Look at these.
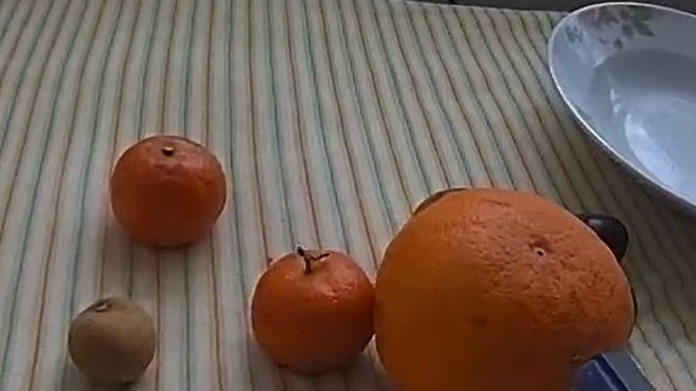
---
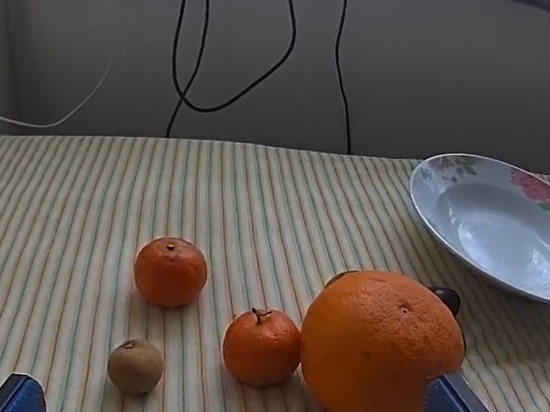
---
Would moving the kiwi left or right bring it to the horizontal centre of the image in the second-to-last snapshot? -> right
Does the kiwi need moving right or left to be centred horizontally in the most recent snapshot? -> right
